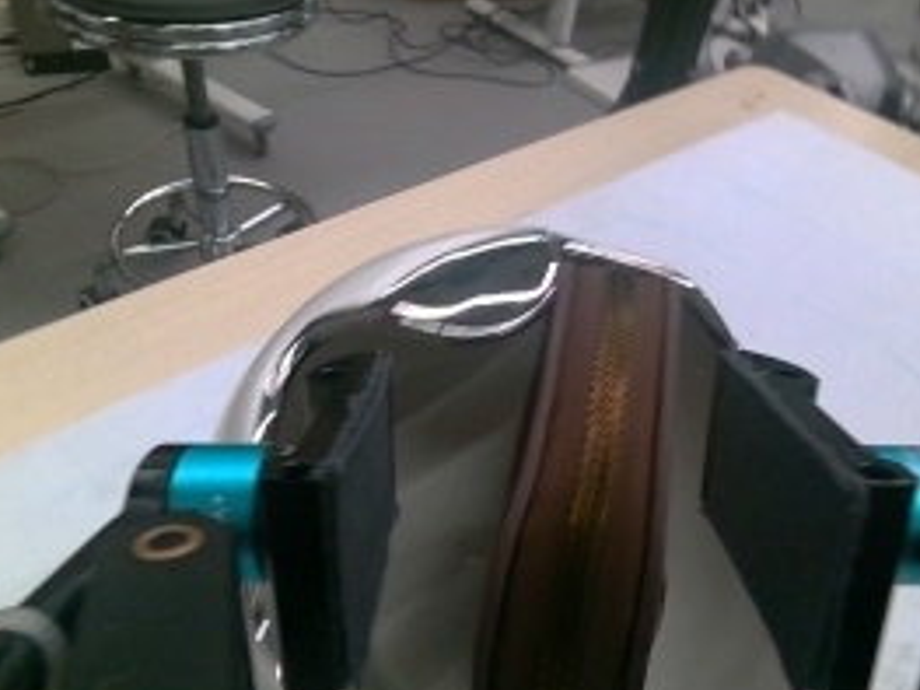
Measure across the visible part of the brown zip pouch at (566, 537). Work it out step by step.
Real span ≈ 2.3 cm
Opposite edges: (504, 523), (661, 559)
Apparent span = √((661 - 504)² + (559 - 523)²) = 161 px
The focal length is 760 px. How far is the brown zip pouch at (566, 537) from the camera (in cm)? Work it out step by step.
Distance = focal length · real span / apparent span = 760 · 2.3 / 161 = 10.9 cm
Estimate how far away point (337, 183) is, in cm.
151.9
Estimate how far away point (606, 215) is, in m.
0.408
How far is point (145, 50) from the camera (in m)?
0.814
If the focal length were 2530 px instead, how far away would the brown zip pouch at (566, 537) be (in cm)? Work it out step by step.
Distance = focal length · real span / apparent span = 2530 · 2.3 / 161 = 36.1 cm
